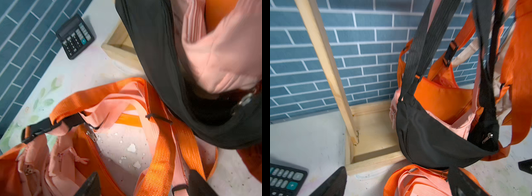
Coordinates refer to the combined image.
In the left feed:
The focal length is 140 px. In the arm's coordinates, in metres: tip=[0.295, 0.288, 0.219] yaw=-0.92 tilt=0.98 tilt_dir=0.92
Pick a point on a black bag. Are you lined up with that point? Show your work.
Black bag: pixel (146, 22)
Where the gripper would land, going straight down: (169, 174)
Offset right in the image ≈ -0.003 m
Offset up in the image ≈ 0.178 m
Image right, in the arm's axes = (cos(yaw), sin(yaw)) = (cos(-0.92), sin(-0.92)) = (0.606, -0.796)
Image up, in the arm's axes = (-sin(yaw), cos(yaw)) = (0.796, 0.606)
Move = offset right * image right + offset up * image up = -0.003 * (0.606, -0.796) + 0.178 * (0.796, 0.606) = (0.140, 0.110) m
Target = tip + move = (0.295, 0.288) + (0.140, 0.110) = (0.435, 0.398) m
Length of the move = sqrt(0.140^2 + 0.110^2) = 0.178 m
Lined up (within 0.02 m)? 0.178 >= 0.02, so no
